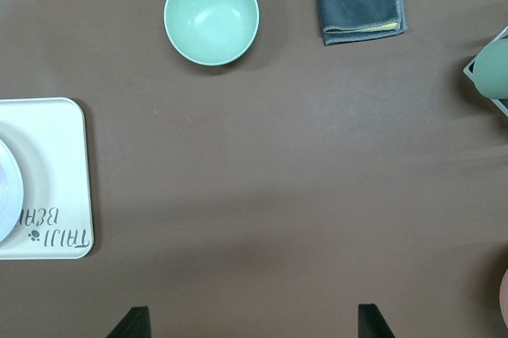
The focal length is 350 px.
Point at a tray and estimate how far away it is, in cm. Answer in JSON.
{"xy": [42, 130], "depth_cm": 57.2}
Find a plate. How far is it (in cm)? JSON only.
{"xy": [4, 180], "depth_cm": 58.6}
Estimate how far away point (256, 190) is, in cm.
56.3
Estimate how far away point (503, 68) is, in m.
0.427
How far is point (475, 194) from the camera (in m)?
0.541
